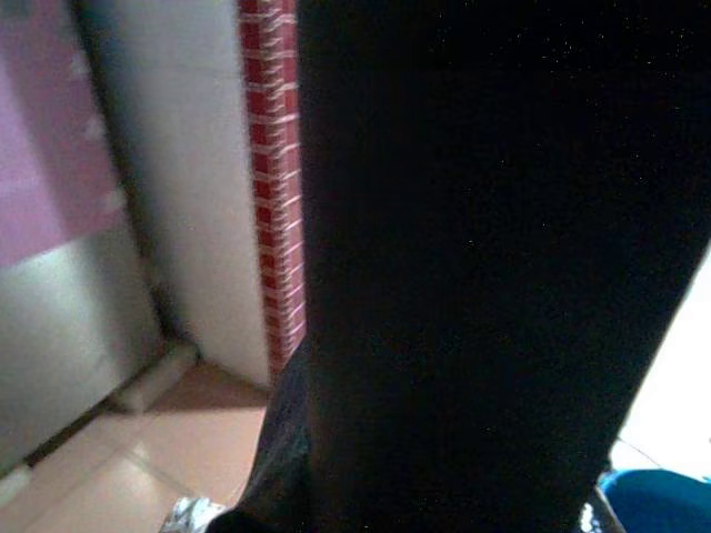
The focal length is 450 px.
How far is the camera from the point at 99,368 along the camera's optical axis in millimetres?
931

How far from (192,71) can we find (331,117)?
84.0cm

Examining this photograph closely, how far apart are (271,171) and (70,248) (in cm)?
40.1

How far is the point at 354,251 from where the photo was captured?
2.37 inches

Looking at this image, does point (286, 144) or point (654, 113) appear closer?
point (654, 113)

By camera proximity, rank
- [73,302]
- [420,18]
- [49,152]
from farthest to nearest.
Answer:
[73,302] > [49,152] > [420,18]

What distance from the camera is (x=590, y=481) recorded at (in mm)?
69

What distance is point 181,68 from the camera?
79.4 cm

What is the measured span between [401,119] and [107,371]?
106.9 cm

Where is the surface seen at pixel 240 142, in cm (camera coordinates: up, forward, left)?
(21.0, 79.5, 20.1)

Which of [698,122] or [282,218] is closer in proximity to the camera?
[698,122]

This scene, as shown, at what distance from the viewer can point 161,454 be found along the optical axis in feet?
3.080

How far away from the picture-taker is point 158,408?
1.040 metres

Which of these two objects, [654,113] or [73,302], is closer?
[654,113]

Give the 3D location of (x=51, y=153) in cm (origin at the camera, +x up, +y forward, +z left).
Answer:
(18.2, 75.8, 51.0)

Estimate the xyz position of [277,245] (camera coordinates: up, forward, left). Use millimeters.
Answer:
(29, 847, 144)

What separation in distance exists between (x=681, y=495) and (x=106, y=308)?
105.8cm

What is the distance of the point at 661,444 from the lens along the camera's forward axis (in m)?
0.997

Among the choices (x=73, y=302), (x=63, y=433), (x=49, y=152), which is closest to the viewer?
(x=49, y=152)

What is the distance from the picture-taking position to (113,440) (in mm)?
962

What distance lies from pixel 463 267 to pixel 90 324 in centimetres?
99.9

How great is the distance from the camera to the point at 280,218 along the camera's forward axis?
815 millimetres
